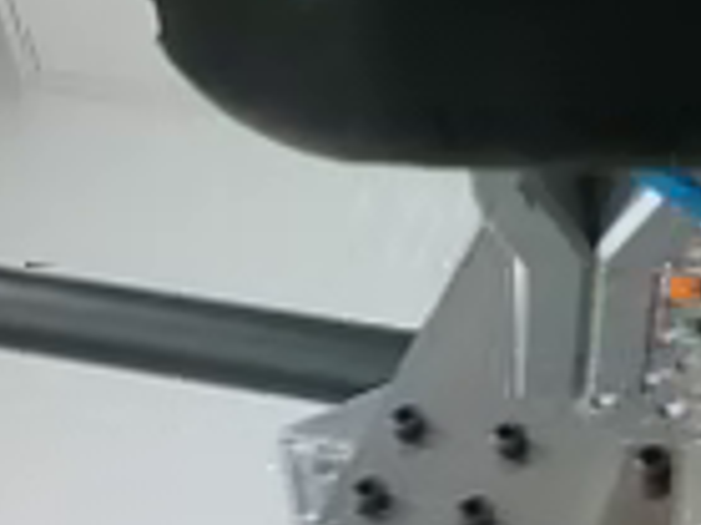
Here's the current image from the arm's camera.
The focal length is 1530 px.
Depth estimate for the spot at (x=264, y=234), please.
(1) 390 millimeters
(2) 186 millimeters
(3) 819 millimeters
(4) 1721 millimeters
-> (4)
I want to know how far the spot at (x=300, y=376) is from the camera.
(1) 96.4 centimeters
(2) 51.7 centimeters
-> (2)
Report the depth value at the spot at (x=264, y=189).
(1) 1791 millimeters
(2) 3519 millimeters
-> (1)
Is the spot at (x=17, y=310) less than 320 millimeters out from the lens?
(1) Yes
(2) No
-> (2)
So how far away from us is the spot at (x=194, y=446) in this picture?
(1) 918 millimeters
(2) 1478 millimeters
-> (2)
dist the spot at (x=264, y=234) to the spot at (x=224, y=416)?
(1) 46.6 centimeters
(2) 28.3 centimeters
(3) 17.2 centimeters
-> (2)
